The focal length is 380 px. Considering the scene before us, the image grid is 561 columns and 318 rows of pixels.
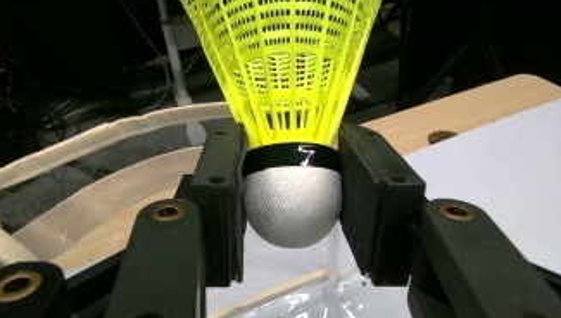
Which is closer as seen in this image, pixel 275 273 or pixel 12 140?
pixel 275 273

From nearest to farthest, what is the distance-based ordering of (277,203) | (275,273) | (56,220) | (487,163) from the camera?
(277,203)
(56,220)
(275,273)
(487,163)

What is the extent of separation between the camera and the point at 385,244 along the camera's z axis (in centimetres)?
8.2

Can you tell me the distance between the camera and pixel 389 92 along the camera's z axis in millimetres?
1674

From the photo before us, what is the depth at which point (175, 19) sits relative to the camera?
57.33 inches

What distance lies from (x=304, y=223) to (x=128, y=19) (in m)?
1.796

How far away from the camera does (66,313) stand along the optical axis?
6.1 cm

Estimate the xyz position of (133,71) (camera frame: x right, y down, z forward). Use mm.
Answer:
(-737, -437, 1846)

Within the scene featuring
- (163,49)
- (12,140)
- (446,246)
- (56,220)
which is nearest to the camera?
(446,246)

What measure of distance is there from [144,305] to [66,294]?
1.8cm

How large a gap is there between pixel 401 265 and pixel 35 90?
1.903 meters

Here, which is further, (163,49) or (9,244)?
(163,49)

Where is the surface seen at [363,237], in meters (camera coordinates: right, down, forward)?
(0.019, 0.018, 0.087)

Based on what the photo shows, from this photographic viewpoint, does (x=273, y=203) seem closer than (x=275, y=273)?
Yes

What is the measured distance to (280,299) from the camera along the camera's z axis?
0.323m

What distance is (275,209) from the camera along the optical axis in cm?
9.4

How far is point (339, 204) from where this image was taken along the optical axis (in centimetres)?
10.0

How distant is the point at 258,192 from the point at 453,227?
0.149ft

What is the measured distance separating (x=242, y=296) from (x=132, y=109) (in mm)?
1518

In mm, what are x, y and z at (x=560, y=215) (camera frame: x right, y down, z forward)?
(282, 57, 385)

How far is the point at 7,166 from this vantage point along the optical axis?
0.180 metres

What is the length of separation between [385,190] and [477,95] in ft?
1.936

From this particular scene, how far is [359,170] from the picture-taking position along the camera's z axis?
8.8 cm
